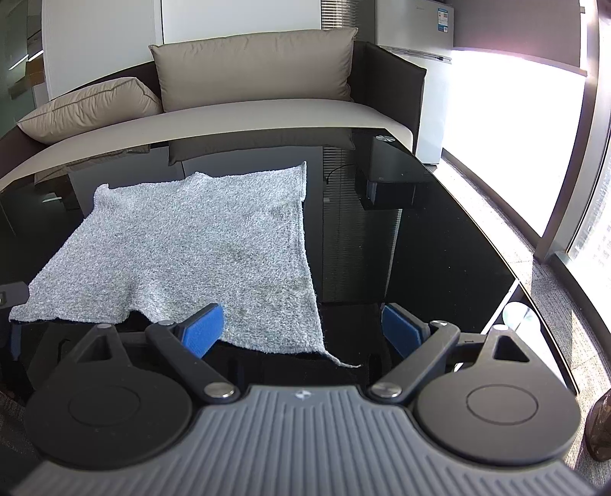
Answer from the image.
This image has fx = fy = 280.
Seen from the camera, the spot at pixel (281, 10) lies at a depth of 44.6 in.
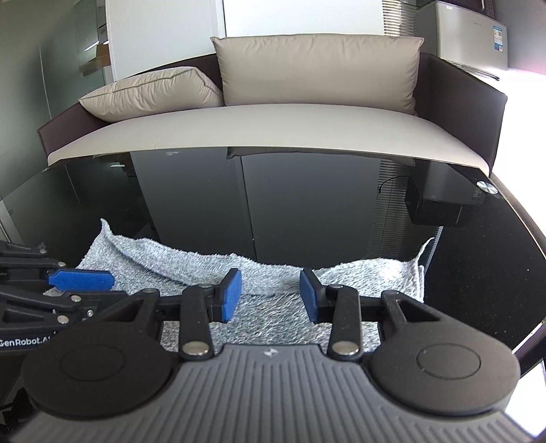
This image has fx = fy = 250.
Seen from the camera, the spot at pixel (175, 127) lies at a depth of 31.3 in.
